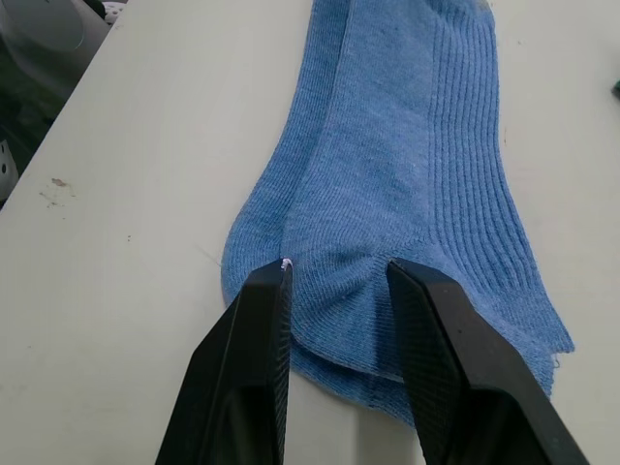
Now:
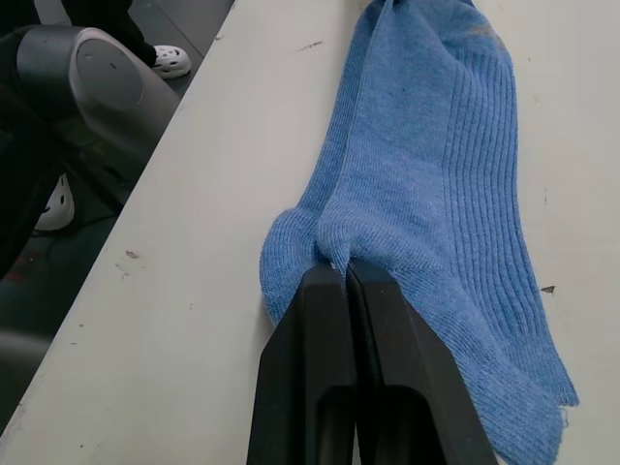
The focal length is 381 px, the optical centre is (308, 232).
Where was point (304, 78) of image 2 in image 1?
[278, 23]
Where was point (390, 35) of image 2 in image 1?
out of view
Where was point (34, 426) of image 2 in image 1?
out of view
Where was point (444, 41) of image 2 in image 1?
out of view
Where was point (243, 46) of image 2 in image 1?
out of view
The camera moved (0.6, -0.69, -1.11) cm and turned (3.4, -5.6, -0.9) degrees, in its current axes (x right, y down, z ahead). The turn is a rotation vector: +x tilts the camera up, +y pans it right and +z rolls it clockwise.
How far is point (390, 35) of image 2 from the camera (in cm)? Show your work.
Same point in image 1: out of view, so can't triangulate
Depth by eye ~ 17.1 cm
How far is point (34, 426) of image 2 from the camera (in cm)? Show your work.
Same point in image 1: out of view, so can't triangulate
Depth by eye ~ 9.7 cm
